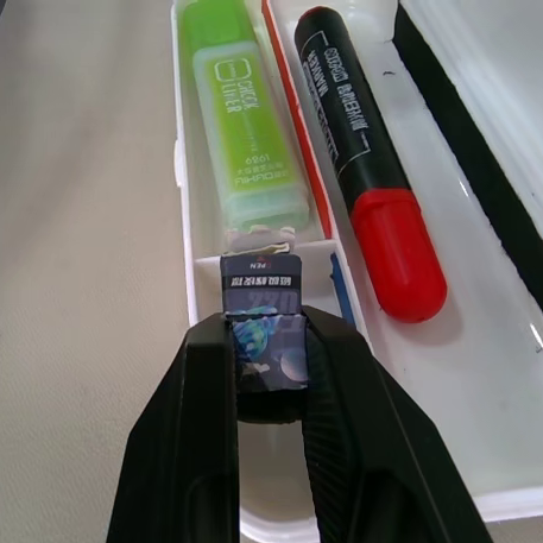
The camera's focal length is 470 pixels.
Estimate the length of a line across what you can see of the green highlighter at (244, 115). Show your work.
Physical size: about 2.2 cm
Edge pixels: (204, 125), (275, 108)
Size in pixels = sqrt((275 - 204)^2 + (125 - 108)^2) = 73 px
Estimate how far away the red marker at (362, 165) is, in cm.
12.7
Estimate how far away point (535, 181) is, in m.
0.122
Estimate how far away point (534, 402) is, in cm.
11.6
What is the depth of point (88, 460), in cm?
11.8
